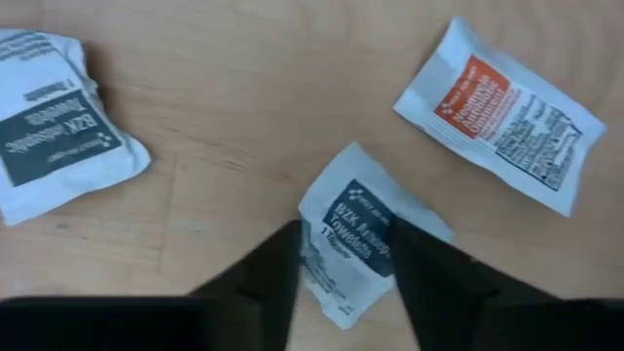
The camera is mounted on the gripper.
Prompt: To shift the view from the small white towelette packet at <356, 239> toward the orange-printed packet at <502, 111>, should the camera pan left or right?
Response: right

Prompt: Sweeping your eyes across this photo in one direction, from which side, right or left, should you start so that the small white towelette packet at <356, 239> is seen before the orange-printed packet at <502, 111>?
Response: left

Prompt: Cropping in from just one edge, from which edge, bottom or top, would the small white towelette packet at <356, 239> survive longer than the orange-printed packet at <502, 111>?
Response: top

